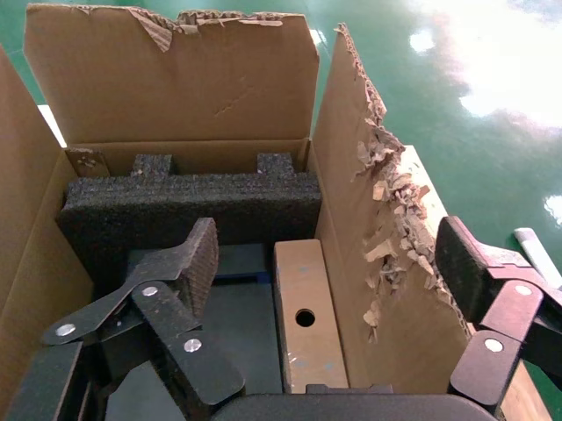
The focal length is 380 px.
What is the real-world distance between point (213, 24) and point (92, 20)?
10.6 centimetres

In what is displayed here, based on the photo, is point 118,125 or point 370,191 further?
point 118,125

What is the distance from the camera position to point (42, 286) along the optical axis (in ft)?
1.22

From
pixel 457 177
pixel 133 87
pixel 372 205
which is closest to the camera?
pixel 372 205

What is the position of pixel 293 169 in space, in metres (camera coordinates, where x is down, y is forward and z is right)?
(-0.048, 0.454, 0.016)

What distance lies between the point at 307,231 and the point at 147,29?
266mm

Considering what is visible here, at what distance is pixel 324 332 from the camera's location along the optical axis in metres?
0.38

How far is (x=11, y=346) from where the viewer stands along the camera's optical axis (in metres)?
0.32

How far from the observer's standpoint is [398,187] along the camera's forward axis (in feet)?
0.80

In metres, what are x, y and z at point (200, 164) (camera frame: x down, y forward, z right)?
(-0.057, 0.486, -0.099)

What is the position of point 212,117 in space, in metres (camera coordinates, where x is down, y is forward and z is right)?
(-0.105, 0.440, -0.076)

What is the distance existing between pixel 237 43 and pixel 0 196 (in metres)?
0.24

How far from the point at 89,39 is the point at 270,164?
0.22 meters

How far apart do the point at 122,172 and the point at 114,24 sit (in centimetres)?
18.1

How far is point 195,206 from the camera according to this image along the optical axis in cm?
41.4

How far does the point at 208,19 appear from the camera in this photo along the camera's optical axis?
0.35m

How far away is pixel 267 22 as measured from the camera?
35.6 cm

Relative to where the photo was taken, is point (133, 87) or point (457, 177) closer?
point (133, 87)

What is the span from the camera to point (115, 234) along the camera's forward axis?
434mm

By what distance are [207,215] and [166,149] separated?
10.5 cm

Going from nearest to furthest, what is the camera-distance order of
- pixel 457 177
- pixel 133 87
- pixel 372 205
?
1. pixel 372 205
2. pixel 133 87
3. pixel 457 177

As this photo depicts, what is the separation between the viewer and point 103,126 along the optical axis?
0.43 metres
